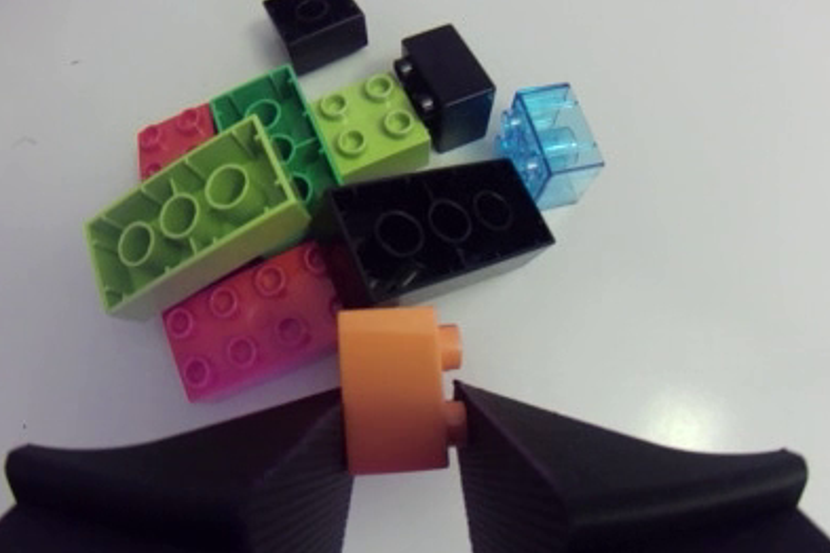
If the small lime brick at pixel (370,121) gets picked up only if it is not closer to the camera than the small orange brick at pixel (398,389), does the small lime brick at pixel (370,121) get picked up? Format: JSON Answer: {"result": "yes"}
Answer true or false: the small red brick at pixel (176,136) is to the left of the small orange brick at pixel (398,389). Format: JSON Answer: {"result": "true"}
In the horizontal range covered by the long lime brick at pixel (191,226) and the small orange brick at pixel (398,389), is the small orange brick at pixel (398,389) at the left or right end? Format: JSON Answer: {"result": "right"}
Suppose a haze effect is added that grows stronger toward the top of the picture; which of the long black brick at pixel (434,231) or the long pink brick at pixel (254,319) looks hazier? Format: JSON Answer: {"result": "the long black brick"}
Which of the small orange brick at pixel (398,389) or the small red brick at pixel (176,136) would a wiper moving upward from the image's bottom border reach sooner? Format: JSON Answer: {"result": "the small orange brick"}
